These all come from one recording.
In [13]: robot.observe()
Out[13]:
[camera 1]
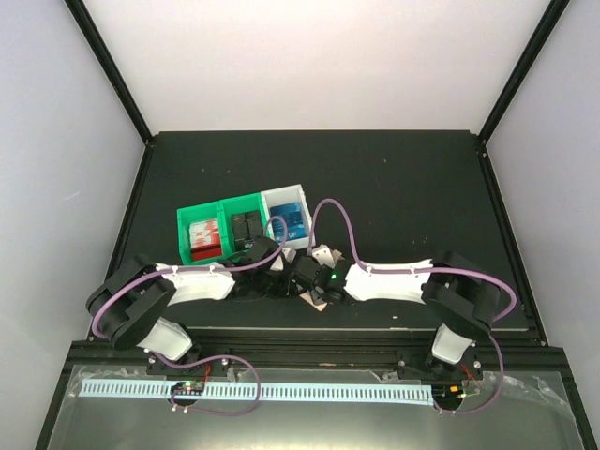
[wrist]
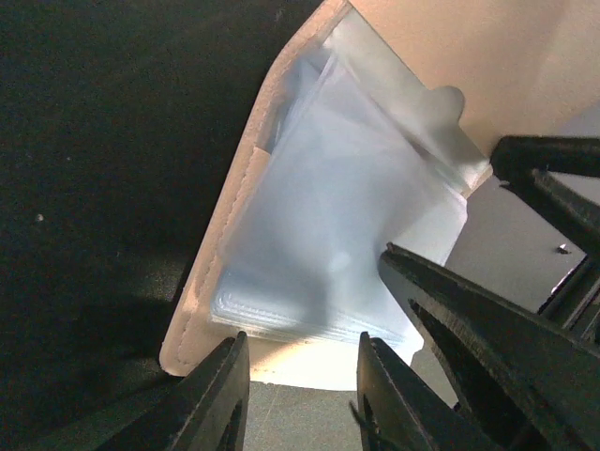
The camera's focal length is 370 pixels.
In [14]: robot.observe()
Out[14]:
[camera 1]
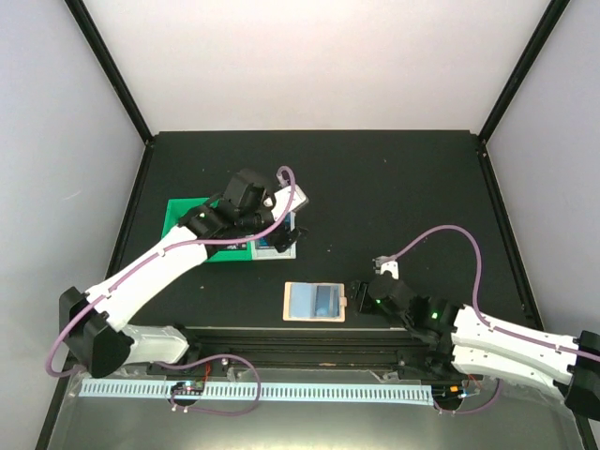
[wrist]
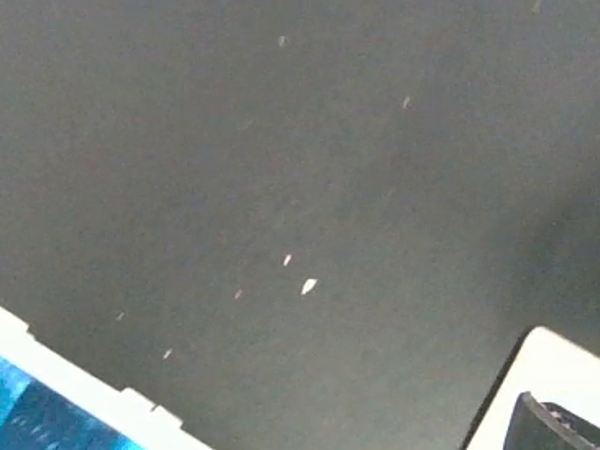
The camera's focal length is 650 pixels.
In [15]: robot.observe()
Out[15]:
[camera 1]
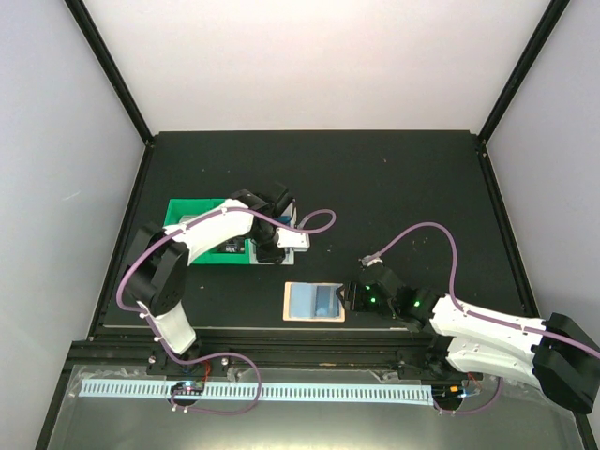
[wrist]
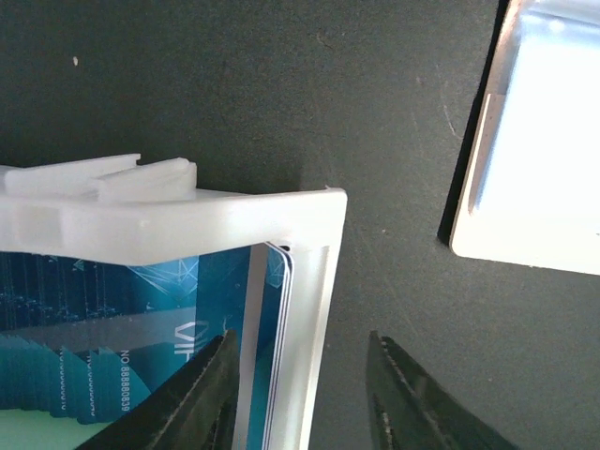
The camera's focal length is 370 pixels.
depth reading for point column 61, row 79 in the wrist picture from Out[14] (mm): 383
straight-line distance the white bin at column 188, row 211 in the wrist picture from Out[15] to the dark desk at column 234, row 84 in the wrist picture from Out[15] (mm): 77
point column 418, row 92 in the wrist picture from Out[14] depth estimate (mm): 380
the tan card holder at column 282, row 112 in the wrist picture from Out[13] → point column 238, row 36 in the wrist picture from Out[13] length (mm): 21
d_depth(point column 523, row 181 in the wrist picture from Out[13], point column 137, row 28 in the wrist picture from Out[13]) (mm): 59
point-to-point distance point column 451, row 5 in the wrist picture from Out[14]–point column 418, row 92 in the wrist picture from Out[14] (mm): 67
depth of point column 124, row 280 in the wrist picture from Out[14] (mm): 336
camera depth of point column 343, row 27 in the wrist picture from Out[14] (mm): 398
